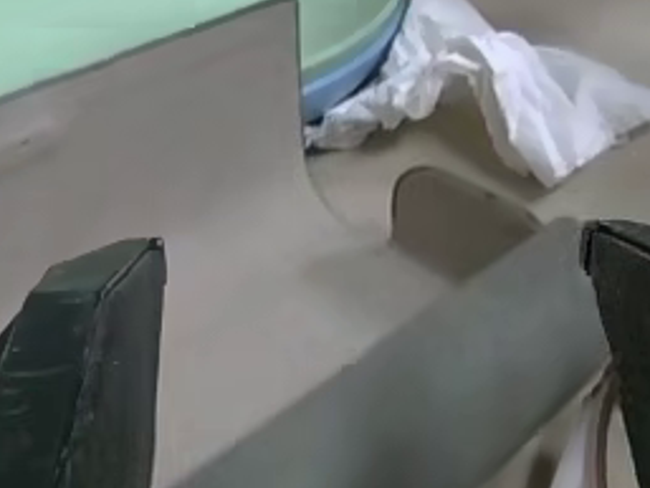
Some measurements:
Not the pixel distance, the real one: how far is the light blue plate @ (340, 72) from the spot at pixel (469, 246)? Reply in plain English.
The distance separating the light blue plate @ (340, 72) and the spot at pixel (469, 246) is roughly 6.3 centimetres.

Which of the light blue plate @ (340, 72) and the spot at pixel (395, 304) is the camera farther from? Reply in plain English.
Comparing the spot at pixel (395, 304) and the light blue plate @ (340, 72), the more distant object is the light blue plate @ (340, 72).

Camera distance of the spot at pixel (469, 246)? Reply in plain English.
By my estimate, the spot at pixel (469, 246) is 21.2 centimetres from the camera.

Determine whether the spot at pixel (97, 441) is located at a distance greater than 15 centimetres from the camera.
No.

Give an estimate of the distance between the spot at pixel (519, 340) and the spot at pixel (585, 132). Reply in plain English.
The straight-line distance between the spot at pixel (519, 340) and the spot at pixel (585, 132) is 9.6 centimetres.

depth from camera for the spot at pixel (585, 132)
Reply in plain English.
The depth at the spot at pixel (585, 132) is 24.9 centimetres.

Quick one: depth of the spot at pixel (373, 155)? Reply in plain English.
Looking through the camera, the spot at pixel (373, 155) is about 26.1 centimetres away.

